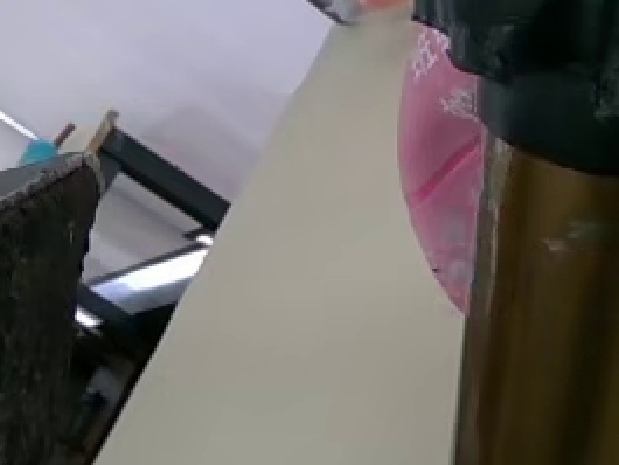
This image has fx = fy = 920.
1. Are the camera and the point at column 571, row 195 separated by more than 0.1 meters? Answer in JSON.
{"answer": false}
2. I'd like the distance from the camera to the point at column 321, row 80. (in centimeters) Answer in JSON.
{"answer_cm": 82.6}
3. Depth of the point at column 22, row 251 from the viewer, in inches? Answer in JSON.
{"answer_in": 3.2}
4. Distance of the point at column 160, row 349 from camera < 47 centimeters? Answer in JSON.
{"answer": false}
